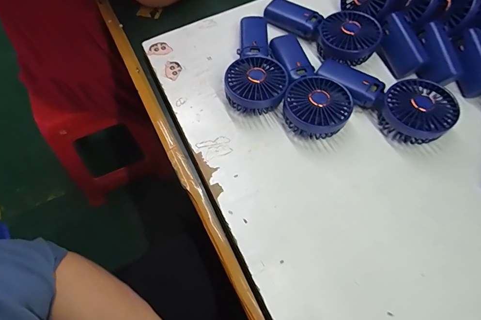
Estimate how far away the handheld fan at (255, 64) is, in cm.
47.0
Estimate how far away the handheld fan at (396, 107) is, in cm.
43.2
